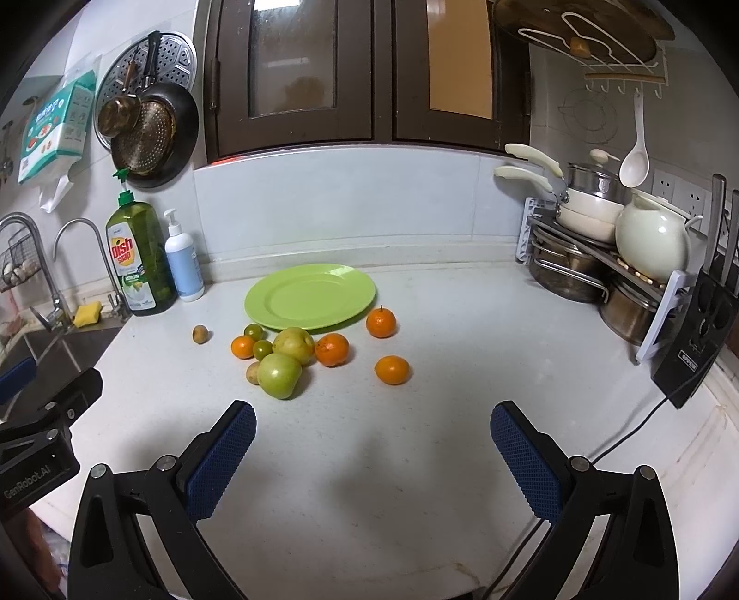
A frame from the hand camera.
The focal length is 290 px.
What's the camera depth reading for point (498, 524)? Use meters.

0.177 m

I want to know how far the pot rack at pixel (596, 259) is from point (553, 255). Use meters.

0.094 m

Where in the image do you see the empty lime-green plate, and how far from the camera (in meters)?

(311, 296), 0.486 m

